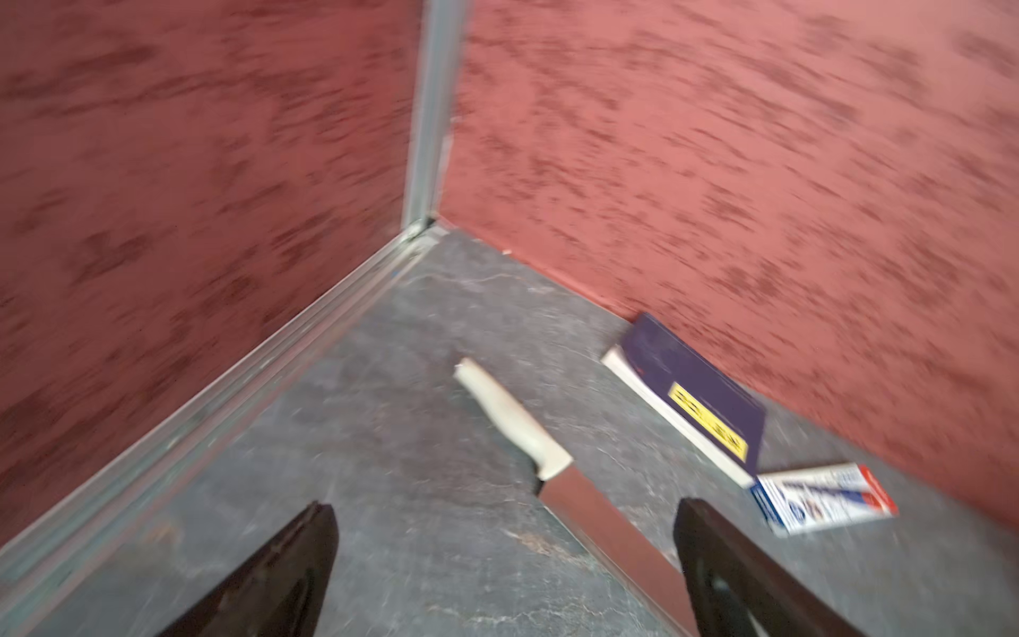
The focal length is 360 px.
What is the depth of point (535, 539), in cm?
27.6
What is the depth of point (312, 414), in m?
0.288
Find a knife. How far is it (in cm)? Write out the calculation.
Position in the image: (571, 498)
Endpoints: (557, 518), (593, 484)
Apparent span = √((593 − 557)² + (518 − 484)²) = 50 px
Physical span ≈ 4.4 cm
Distance from the camera = focal length × physical span ÷ apparent span = 360 × 4.4 ÷ 50 = 31.7 cm
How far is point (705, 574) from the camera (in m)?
0.083
